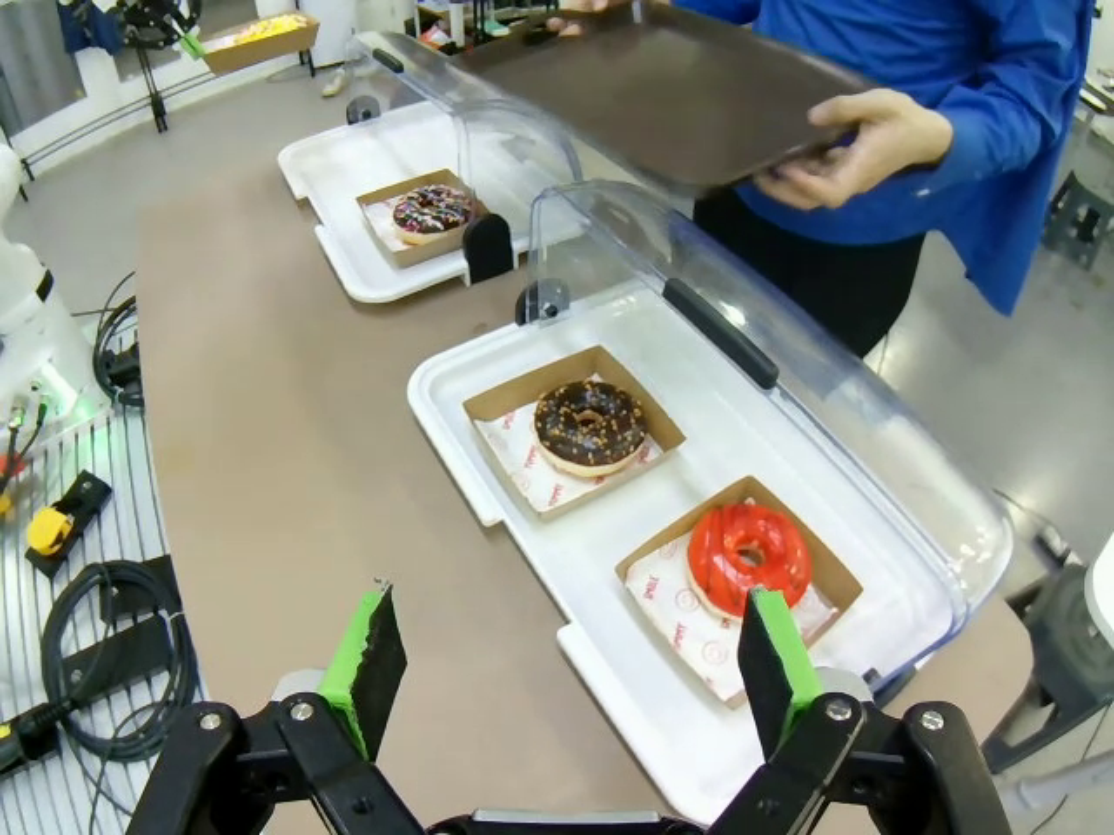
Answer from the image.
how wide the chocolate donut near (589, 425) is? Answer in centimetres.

8.8 centimetres

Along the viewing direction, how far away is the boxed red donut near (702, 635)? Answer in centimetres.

43.2 centimetres

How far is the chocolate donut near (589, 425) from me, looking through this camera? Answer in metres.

0.511 metres

